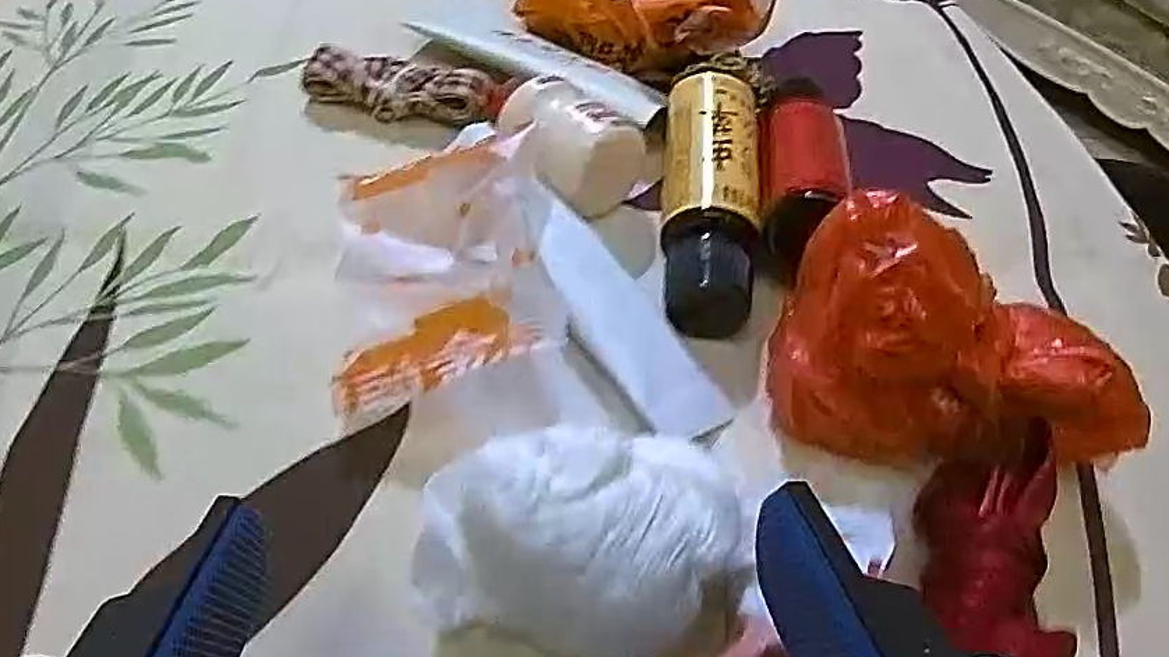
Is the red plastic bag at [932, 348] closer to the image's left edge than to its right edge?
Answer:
no
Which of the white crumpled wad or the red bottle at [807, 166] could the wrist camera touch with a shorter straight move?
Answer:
the white crumpled wad
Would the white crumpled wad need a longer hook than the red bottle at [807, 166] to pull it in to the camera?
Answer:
no
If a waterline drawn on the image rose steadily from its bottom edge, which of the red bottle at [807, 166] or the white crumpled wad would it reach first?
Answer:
the white crumpled wad
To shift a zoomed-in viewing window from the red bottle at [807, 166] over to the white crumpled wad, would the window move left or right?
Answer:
left
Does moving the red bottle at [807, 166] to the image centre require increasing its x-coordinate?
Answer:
no
